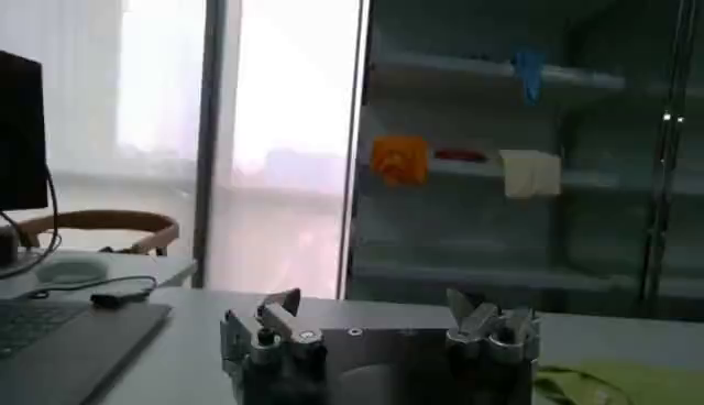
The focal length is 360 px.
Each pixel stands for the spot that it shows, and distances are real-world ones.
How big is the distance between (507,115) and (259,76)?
1.15 m

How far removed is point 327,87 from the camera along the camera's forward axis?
5.632ft

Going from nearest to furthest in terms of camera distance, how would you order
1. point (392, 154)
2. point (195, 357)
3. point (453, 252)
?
point (195, 357), point (392, 154), point (453, 252)

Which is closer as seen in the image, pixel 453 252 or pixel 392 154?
pixel 392 154

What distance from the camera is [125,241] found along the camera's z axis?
1678mm

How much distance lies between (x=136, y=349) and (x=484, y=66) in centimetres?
123.6

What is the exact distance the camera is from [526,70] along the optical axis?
1.21 m

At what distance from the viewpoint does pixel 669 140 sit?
1.11 meters

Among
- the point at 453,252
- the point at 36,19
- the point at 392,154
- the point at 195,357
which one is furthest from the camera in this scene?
the point at 36,19

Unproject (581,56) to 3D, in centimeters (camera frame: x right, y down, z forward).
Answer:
(95.9, -63.2, 151.2)

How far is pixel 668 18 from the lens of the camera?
117.5 centimetres

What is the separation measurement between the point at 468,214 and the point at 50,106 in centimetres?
200.7

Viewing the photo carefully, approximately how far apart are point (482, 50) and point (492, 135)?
38.7 centimetres

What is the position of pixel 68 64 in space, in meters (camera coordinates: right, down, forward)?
(-1.347, -0.675, 1.704)

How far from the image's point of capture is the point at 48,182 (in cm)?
82.7

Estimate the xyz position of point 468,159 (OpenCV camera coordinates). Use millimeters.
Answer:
(411, -172, 1298)

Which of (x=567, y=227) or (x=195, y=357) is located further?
(x=567, y=227)

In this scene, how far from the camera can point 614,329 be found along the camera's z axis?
0.61 metres

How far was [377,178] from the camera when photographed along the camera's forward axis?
60.41 inches

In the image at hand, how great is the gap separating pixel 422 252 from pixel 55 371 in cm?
122.3

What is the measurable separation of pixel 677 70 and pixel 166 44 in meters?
2.01

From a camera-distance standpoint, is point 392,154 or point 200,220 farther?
point 200,220

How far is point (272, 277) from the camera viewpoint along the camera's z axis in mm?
1771
